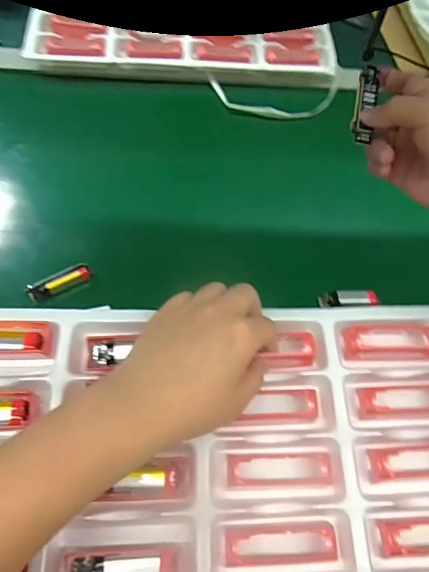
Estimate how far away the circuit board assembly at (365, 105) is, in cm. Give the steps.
Edges: (372, 65), (360, 144)
Actual span ~ 6.9 cm
Span in the image = sqrt((372 - 360)**2 + (144 - 65)**2) = 80 px
Focal length ~ 440 px
Depth = focal length * actual span / span in the image = 440 * 6.9 / 80 = 38.0 cm
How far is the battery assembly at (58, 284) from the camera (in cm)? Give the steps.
Edges: (27, 296), (90, 269)
Actual span ~ 7.5 cm
Span in the image = sqrt((90 - 27)**2 + (296 - 269)**2) = 69 px
Depth = focal length * actual span / span in the image = 440 * 7.5 / 69 = 47.8 cm
